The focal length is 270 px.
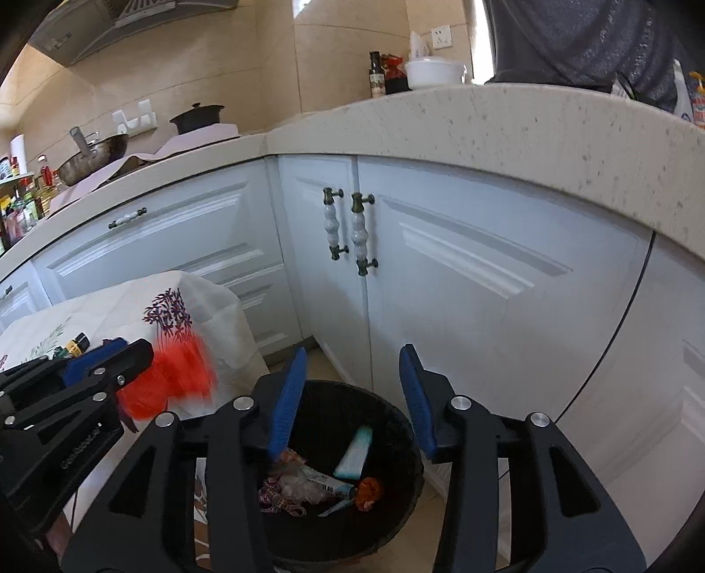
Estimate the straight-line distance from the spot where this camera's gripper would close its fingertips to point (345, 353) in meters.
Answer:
0.56

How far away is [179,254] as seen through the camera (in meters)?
0.61

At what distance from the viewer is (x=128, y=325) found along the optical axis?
237 mm

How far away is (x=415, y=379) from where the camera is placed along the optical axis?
9.6 centimetres

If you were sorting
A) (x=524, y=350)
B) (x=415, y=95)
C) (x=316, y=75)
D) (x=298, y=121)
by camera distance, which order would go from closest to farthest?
(x=415, y=95), (x=524, y=350), (x=298, y=121), (x=316, y=75)

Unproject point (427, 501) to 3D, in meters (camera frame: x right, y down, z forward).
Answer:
(0.163, 0.482, 0.443)

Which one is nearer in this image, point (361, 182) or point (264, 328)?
point (361, 182)

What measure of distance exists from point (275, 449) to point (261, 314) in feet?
2.63

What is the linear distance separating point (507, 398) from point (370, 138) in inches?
11.84

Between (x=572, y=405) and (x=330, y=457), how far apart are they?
37.4cm

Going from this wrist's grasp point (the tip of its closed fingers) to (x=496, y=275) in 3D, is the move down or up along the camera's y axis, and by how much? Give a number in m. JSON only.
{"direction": "up", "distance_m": 0.044}

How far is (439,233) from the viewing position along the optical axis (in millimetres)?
256

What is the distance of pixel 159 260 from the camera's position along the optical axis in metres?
0.58

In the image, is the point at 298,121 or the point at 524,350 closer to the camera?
the point at 524,350

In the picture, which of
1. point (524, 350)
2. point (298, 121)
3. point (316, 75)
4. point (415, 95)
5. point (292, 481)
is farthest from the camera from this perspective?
point (316, 75)

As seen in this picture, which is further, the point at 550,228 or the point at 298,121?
the point at 298,121

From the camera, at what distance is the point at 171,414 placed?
6.6 cm

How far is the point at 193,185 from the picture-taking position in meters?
0.55

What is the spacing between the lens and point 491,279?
217 millimetres

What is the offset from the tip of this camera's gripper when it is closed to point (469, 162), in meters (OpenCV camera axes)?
(0.079, -0.121, 0.034)

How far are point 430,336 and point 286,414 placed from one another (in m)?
0.27

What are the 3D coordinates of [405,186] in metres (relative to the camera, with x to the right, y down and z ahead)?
(0.055, -0.103, 0.272)

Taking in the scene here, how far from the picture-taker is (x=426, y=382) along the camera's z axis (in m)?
0.09

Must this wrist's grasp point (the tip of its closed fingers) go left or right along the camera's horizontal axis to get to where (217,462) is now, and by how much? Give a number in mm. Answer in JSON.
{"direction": "left", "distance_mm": 36}

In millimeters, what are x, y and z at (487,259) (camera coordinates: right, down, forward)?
(116, -22, 214)

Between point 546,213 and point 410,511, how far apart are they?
0.30 metres

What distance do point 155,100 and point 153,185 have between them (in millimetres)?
685
